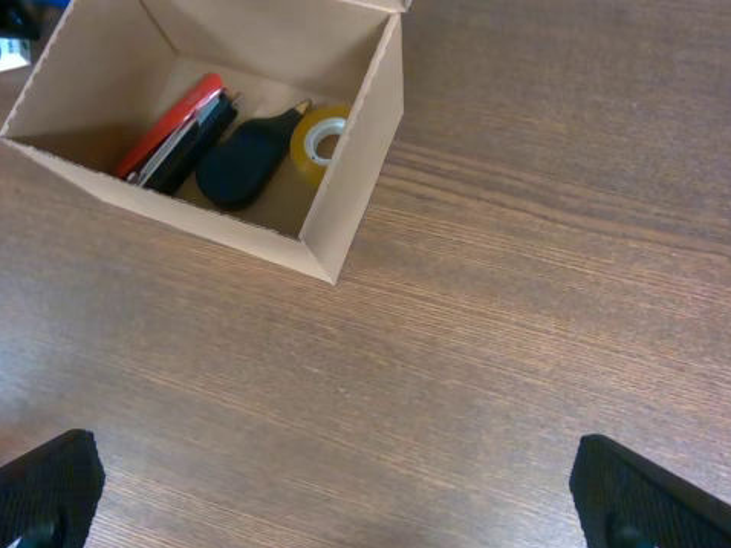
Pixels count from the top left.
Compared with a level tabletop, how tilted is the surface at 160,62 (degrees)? Around 88 degrees.
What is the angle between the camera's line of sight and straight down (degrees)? Around 13 degrees.
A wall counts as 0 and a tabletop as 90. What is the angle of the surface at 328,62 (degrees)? Around 0 degrees.
